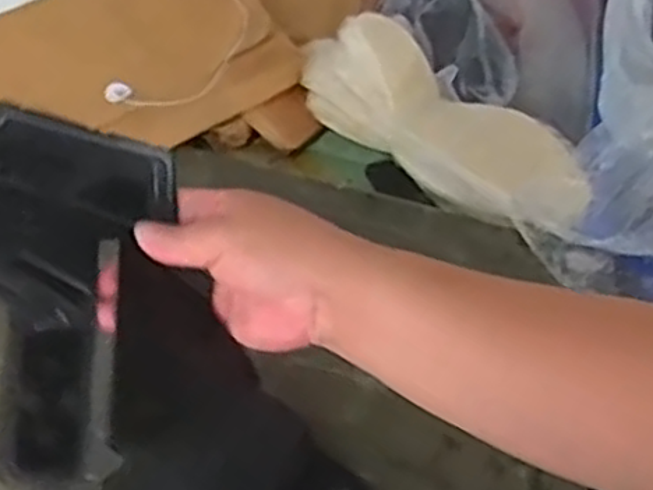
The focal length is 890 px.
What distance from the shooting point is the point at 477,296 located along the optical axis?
42.7 centimetres

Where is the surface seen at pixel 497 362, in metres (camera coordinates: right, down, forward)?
(0.081, 0.055, 0.417)

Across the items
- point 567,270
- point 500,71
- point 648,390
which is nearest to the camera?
point 648,390

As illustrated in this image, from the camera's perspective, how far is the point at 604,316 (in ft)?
1.393

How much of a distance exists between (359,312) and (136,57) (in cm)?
50.9

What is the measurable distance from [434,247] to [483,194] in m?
0.063

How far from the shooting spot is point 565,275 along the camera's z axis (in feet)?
2.440

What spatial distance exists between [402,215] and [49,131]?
38.8 centimetres

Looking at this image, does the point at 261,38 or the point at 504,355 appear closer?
the point at 504,355

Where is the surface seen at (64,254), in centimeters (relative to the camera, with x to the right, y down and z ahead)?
(-13.1, 0.5, 45.0)

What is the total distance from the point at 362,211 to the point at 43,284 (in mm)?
393

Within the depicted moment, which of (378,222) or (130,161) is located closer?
(130,161)

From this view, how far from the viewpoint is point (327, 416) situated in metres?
0.660

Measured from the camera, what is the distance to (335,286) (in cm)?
42.1

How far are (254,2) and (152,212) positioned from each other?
0.441 m

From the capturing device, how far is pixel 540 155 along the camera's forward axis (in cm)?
76.2

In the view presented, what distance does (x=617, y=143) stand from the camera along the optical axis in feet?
2.494

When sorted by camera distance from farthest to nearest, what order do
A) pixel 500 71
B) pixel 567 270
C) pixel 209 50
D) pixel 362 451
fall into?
pixel 500 71
pixel 209 50
pixel 567 270
pixel 362 451

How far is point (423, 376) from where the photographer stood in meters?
0.429

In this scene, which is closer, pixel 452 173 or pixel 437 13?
pixel 452 173

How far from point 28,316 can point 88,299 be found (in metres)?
0.030

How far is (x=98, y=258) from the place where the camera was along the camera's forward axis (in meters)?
0.455

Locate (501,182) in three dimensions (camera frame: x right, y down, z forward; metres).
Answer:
(0.149, -0.054, 0.751)
